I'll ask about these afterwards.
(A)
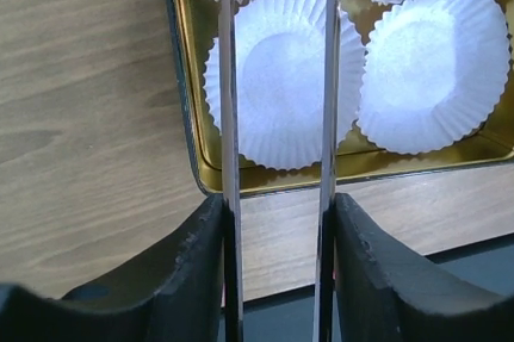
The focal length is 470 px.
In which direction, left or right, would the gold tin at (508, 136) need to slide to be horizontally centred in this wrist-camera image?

Left.

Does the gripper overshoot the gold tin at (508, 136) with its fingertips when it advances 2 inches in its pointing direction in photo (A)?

No.

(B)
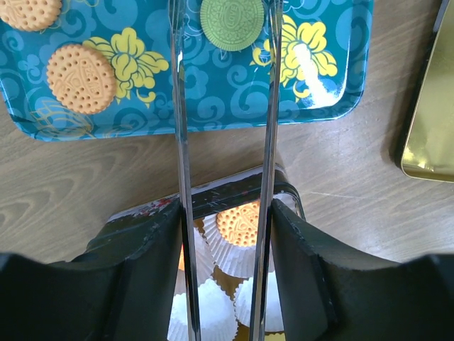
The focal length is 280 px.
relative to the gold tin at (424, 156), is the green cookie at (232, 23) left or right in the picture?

Left.

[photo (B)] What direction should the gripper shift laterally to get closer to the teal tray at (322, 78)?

Right.

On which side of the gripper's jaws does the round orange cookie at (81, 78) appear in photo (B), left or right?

Left.

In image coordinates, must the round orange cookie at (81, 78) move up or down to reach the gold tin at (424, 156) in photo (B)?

Down.

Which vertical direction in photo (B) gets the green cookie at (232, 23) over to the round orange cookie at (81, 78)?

Down.

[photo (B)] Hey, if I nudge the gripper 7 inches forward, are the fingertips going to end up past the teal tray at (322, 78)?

Yes.

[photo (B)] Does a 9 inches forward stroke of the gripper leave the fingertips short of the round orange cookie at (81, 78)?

No.

